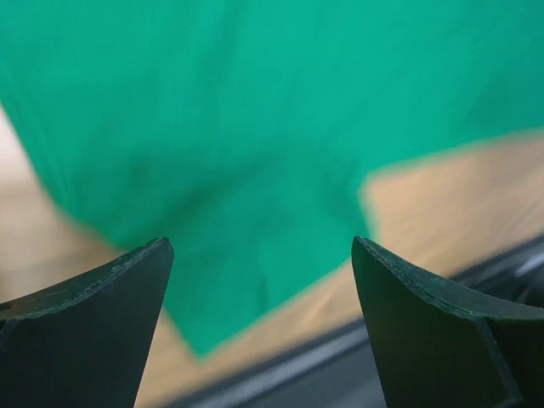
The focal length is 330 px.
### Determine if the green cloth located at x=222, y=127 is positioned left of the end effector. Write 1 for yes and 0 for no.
1

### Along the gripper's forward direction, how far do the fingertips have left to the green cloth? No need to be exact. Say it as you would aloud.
nine centimetres

